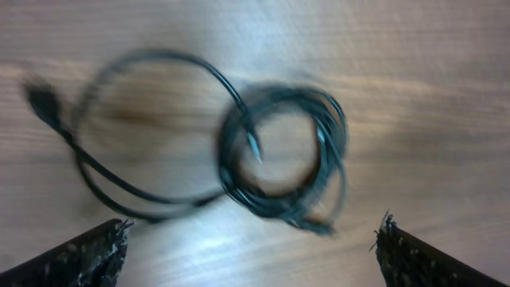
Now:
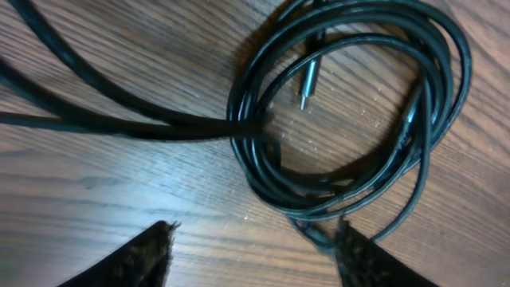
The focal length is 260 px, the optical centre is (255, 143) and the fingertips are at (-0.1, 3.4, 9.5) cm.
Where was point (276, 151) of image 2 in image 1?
[257, 187]
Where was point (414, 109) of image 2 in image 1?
[322, 135]
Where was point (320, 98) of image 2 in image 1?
[269, 149]
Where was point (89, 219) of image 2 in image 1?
[169, 272]
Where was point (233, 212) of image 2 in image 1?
[251, 232]
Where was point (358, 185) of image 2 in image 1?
[309, 186]
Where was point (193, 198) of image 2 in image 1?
[224, 234]
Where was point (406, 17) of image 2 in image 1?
[291, 100]
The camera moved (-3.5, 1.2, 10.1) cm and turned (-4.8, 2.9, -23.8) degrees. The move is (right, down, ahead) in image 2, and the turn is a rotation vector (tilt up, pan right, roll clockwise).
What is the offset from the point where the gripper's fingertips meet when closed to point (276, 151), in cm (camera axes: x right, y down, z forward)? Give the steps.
In image 1: (257, 187)
Lens distortion: small
Corrected for the turn = (257, 187) rotated by (4.8, -2.9, 23.8) degrees = (231, 160)
Disparity in x = 231 - 276 = -45 px
Pixels from centre = 231 - 255 = -24 px
Depth = (focal length · move right - pixels from centre · move ahead) / disparity = (260 · (-3.5) - (-24) · 10.1) / (-45) = (-910 - (-242.4)) / (-45) = -667.6 / (-45) = 14.8 cm
Right of the camera = (x - centre x) · depth / focal length = (276 - 255) · 14.8 / 260 = 1.2 cm
Down from the camera = (y - centre y) · depth / focal length = (151 - 143) · 14.8 / 260 = 0.5 cm
From the fingertips = (right, down, depth) - fingertips = (1.2, 0.5, 14.8) - (-0.1, 3.4, 9.5) = (1.3, -2.9, 5.3) cm
Between the fingers? no
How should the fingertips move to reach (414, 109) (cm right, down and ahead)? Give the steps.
In image 1: (322, 135)
Lens distortion: small
Corrected for the turn = (322, 135) rotated by (4.8, -2.9, 23.8) degrees = (311, 139)
Disparity in x = 311 - 414 = -103 px
Pixels from centre = 311 - 255 = 56 px
Depth = (focal length · move right - pixels from centre · move ahead) / disparity = (260 · (-3.5) - 56 · 10.1) / (-103) = (-910 - 565.6) / (-103) = -1475.6 / (-103) = 14.3 cm
Right of the camera = (x - centre x) · depth / focal length = (414 - 255) · 14.3 / 260 = 8.7 cm
Down from the camera = (y - centre y) · depth / focal length = (109 - 143) · 14.3 / 260 = -1.9 cm
From the fingertips = (right, down, depth) - fingertips = (8.7, -1.9, 14.3) - (-0.1, 3.4, 9.5) = (8.8, -5.3, 4.8) cm
Between the fingers? no
